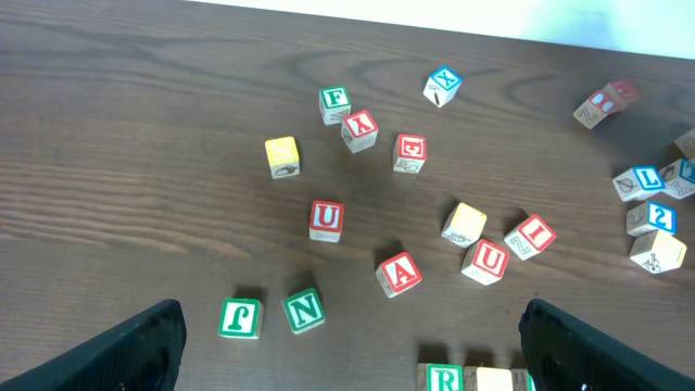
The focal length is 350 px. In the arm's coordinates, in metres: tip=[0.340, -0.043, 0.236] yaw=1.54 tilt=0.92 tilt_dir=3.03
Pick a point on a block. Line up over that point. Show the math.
Block: pixel (399, 277)
Going straight down, the gripper lands at: (317, 355)
Offset right in the picture ≈ 0.068 m
Offset up in the picture ≈ 0.064 m
Picture right, in the arm's axes = (cos(yaw), sin(yaw)) = (cos(1.54), sin(1.54)) = (0.031, 1.000)
Picture up, in the arm's axes = (-sin(yaw), cos(yaw)) = (-1.000, 0.031)
Move = offset right · picture right + offset up · picture up = 0.068 · (0.031, 1.000) + 0.064 · (-1.000, 0.031) = (-0.062, 0.070) m
Goal = tip + move = (0.340, -0.043) + (-0.062, 0.070) = (0.278, 0.027) m
Length of the move = √((-0.062)² + 0.070²) = 0.094 m
Lined up to begin with (within 0.02 m)? 0.094 ≥ 0.02, so no
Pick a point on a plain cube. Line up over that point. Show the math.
Plain cube: pixel (462, 231)
Going straight down, the gripper lands at: (317, 355)
Offset right in the picture ≈ 0.134 m
Offset up in the picture ≈ 0.111 m
Picture right, in the arm's axes = (cos(yaw), sin(yaw)) = (cos(1.54), sin(1.54)) = (0.031, 1.000)
Picture up, in the arm's axes = (-sin(yaw), cos(yaw)) = (-1.000, 0.031)
Move = offset right · picture right + offset up · picture up = 0.134 · (0.031, 1.000) + 0.111 · (-1.000, 0.031) = (-0.107, 0.137) m
Goal = tip + move = (0.340, -0.043) + (-0.107, 0.137) = (0.233, 0.094) m
Length of the move = √((-0.107)² + 0.137²) = 0.174 m
Lined up to begin with (within 0.02 m)? 0.174 ≥ 0.02, so no
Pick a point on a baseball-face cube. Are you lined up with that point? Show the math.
Baseball-face cube: pixel (361, 128)
Going straight down, the gripper lands at: (317, 355)
Offset right in the picture ≈ 0.034 m
Offset up in the picture ≈ 0.223 m
Picture right, in the arm's axes = (cos(yaw), sin(yaw)) = (cos(1.54), sin(1.54)) = (0.031, 1.000)
Picture up, in the arm's axes = (-sin(yaw), cos(yaw)) = (-1.000, 0.031)
Move = offset right · picture right + offset up · picture up = 0.034 · (0.031, 1.000) + 0.223 · (-1.000, 0.031) = (-0.222, 0.041) m
Goal = tip + move = (0.340, -0.043) + (-0.222, 0.041) = (0.118, -0.002) m
Length of the move = √((-0.222)² + 0.041²) = 0.226 m
Lined up (within 0.02 m)? 0.226 ≥ 0.02, so no
